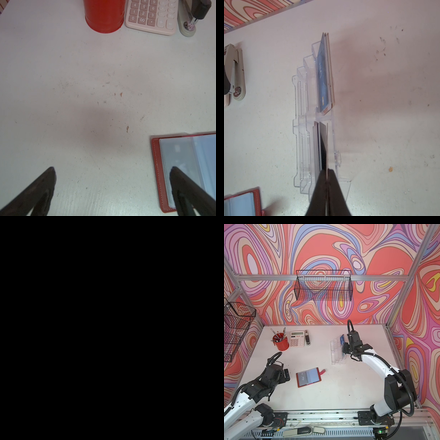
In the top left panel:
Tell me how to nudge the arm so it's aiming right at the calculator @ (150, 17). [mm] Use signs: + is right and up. 86, 133
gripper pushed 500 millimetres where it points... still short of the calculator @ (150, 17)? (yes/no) No
